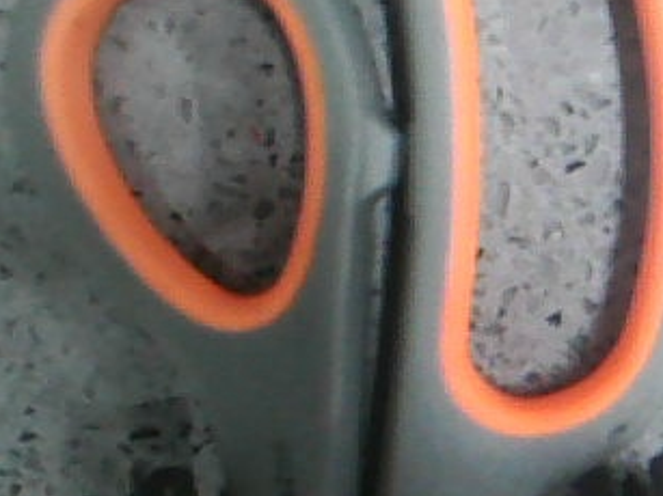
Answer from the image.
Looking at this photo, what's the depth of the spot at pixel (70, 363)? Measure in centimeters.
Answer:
13.3
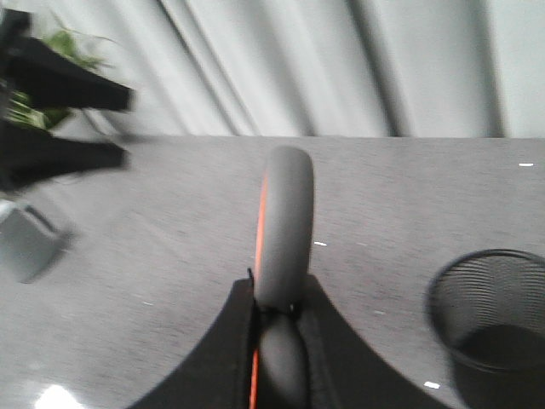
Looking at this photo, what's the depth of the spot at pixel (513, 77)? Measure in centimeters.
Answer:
45.2
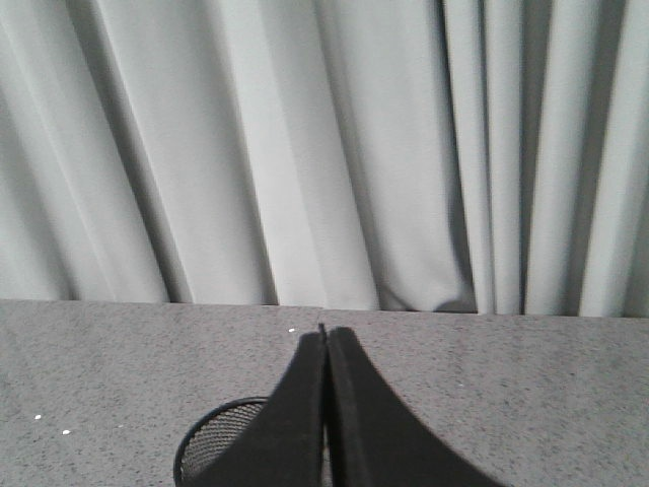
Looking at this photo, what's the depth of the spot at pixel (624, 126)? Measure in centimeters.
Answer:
45.3
